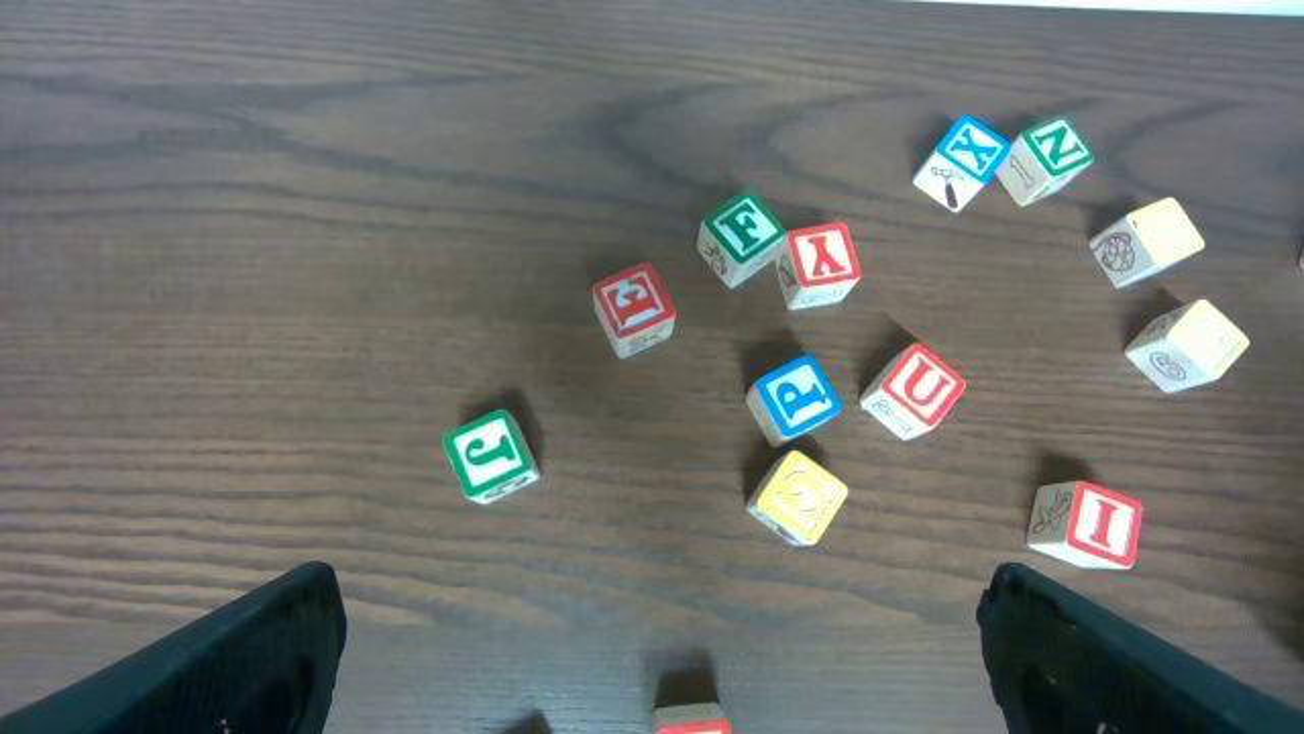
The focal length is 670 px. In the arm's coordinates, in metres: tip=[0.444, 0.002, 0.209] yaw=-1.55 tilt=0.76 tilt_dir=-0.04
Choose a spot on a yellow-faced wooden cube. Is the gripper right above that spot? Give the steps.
Yellow-faced wooden cube: at (795, 502)
Going straight down, the gripper lands at: (626, 583)
Gap right in the image ≈ 0.071 m
Gap up in the image ≈ 0.034 m
Image right, in the arm's axes = (cos(yaw), sin(yaw)) = (cos(-1.55), sin(-1.55)) = (0.021, -1.000)
Image up, in the arm's axes = (-sin(yaw), cos(yaw)) = (1.000, 0.021)
Move = gap right · image right + gap up · image up = 0.071 · (0.021, -1.000) + 0.034 · (1.000, 0.021) = (0.035, -0.070) m
New position = tip + move = (0.444, 0.002) + (0.035, -0.070) = (0.479, -0.068) m
Length of the move = √(0.035² + (-0.070)²) = 0.078 m
Lined up (within 0.02 m)? 0.078 ≥ 0.02, so no
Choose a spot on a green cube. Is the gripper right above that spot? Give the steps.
Green cube: at (492, 459)
Going straight down, the gripper lands at: (626, 583)
Gap right in the image ≈ -0.059 m
Gap up in the image ≈ 0.049 m
Image right, in the arm's axes = (cos(yaw), sin(yaw)) = (cos(-1.55), sin(-1.55)) = (0.021, -1.000)
Image up, in the arm's axes = (-sin(yaw), cos(yaw)) = (1.000, 0.021)
Move = gap right · image right + gap up · image up = -0.059 · (0.021, -1.000) + 0.049 · (1.000, 0.021) = (0.048, 0.060) m
New position = tip + move = (0.444, 0.002) + (0.048, 0.060) = (0.492, 0.062) m
Length of the move = √(0.048² + 0.060²) = 0.077 m
Lined up (within 0.02 m)? 0.077 ≥ 0.02, so no
